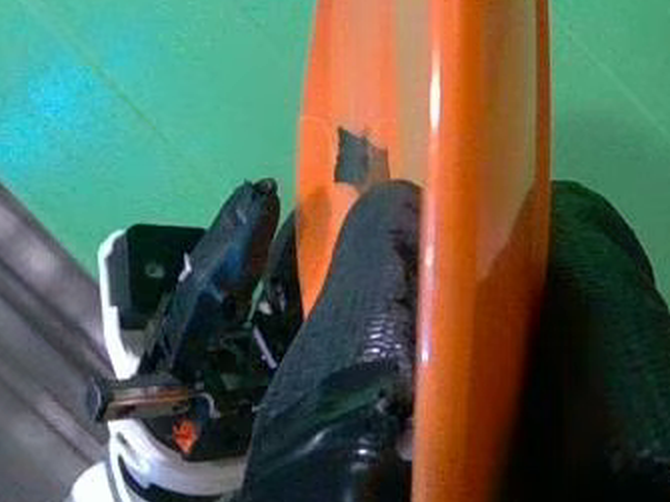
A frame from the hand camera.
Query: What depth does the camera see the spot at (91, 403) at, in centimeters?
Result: 30.0 cm
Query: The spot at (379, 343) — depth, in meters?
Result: 0.064 m
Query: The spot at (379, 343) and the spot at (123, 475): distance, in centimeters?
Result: 29.2 cm
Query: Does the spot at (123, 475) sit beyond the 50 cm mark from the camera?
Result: No
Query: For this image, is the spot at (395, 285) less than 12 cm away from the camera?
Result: Yes
